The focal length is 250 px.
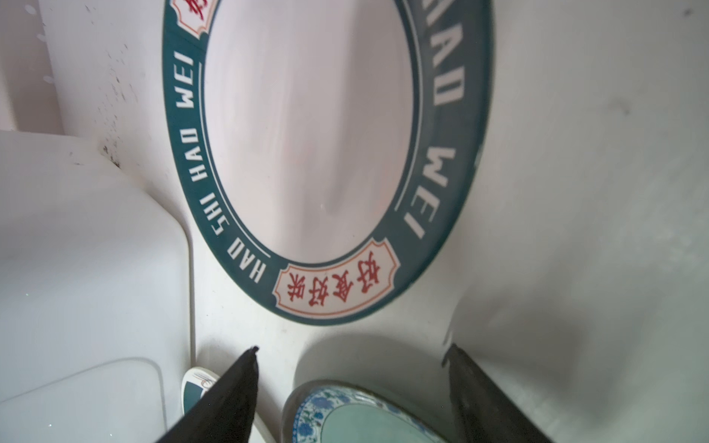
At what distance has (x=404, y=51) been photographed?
83 mm

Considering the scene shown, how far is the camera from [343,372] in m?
0.14

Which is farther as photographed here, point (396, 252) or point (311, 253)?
point (311, 253)

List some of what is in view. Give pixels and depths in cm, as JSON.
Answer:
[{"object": "blue-green patterned plate", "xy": [370, 421], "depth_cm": 12.8}, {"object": "teal-rimmed lettered plate", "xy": [307, 124], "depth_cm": 11.5}]

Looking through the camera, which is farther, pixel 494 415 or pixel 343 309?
pixel 343 309

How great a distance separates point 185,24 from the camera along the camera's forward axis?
0.13 metres

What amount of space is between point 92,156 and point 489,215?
1.154 feet

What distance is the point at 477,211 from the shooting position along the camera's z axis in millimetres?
86

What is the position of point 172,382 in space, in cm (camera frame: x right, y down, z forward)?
(-17.0, 14.1, 23.8)

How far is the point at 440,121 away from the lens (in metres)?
0.07

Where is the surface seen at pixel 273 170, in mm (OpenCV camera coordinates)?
(-44, -26, 136)

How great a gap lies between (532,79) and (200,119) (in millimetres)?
166

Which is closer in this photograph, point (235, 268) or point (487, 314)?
point (487, 314)

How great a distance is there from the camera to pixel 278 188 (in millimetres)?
136

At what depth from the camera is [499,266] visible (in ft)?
0.28

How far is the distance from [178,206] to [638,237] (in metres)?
0.27

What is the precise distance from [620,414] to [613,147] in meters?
0.07

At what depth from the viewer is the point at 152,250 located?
0.19 meters
